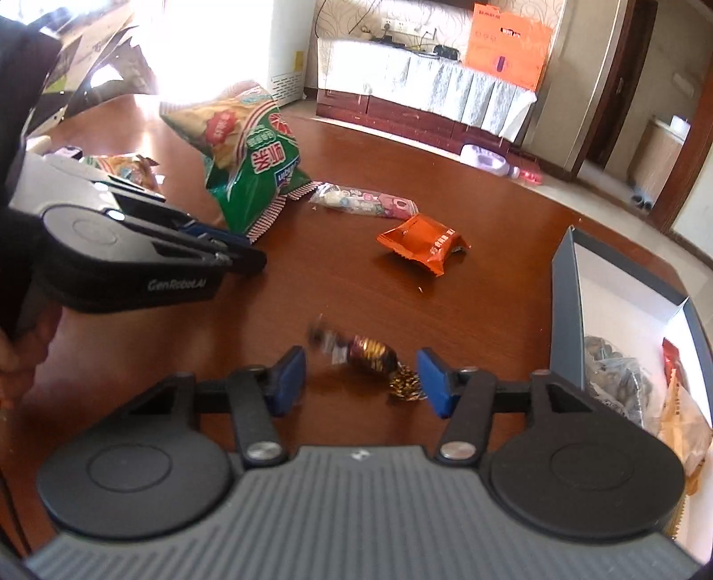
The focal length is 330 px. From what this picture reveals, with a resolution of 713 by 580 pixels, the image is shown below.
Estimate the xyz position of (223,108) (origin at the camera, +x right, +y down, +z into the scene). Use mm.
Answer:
(-101, -119, 204)

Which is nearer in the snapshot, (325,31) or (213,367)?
(213,367)

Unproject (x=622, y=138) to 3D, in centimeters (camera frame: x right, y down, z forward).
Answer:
(257.9, -133.2, 230.2)

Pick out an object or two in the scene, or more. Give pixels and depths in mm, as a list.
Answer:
- foil-wrapped candy (369,352): 169 mm
- box wall (566,312): 197 mm

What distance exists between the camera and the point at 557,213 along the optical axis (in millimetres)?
366

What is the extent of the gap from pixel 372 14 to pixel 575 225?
209.2cm

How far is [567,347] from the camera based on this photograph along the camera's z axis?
0.175 meters

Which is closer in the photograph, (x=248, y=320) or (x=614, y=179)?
(x=248, y=320)

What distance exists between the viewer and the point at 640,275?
0.788 feet

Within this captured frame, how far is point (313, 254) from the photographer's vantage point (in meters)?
0.243

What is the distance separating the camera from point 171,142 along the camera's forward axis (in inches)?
14.29

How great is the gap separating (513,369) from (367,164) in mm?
268

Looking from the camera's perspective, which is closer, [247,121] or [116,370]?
[116,370]

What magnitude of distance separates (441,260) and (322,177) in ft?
0.519

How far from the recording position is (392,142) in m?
0.423

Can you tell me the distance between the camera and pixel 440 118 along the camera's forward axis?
163.2cm

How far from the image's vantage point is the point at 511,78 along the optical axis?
52.69 inches

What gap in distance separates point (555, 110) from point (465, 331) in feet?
6.845
